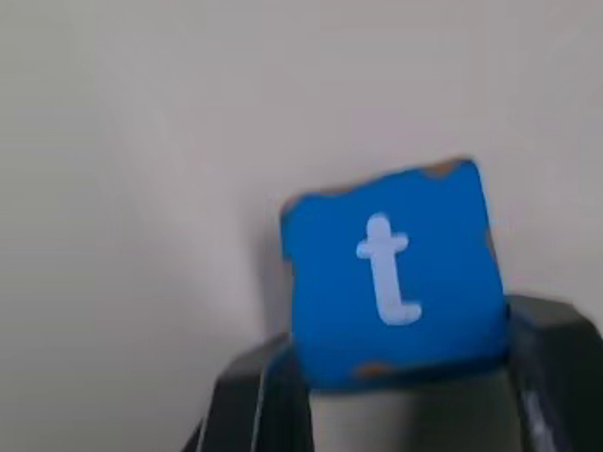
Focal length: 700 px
Estimate how far the blue letter block at [391, 264] lies from the spot at [319, 196] in the physical scene. Report lengths in millimeters. Answer in JSON. -> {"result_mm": 17}
Estimate how far the spot at [435, 405] lies from the spot at [547, 329] in the physical scene. Report lengths in millimeters. Answer in JSON. -> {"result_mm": 29}
Estimate how far the spot at [238, 238] lies from the spot at [565, 312] in the physical scene. Report lengths in millimeters. Answer in JSON. -> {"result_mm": 57}
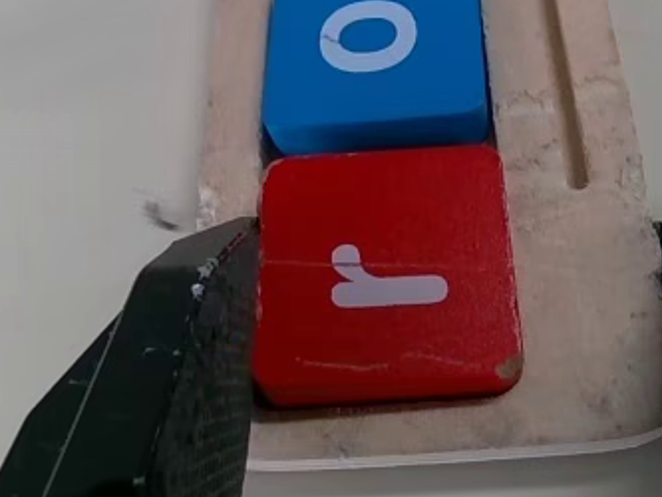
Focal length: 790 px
Estimate how far the spot at [609, 203] lies from the tray at [543, 6] in the physical scene. Report lengths in millimeters. Answer in JSON. -> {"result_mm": 34}
Estimate how far the spot at [653, 197] lies from the spot at [454, 281] in the physical scene. Report lengths in millimeters. Answer in JSON. -> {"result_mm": 27}
Estimate how far the spot at [561, 494] lies from the spot at [583, 120] in the physical scene. Report lengths in millimeters. Answer in JSON. -> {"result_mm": 48}
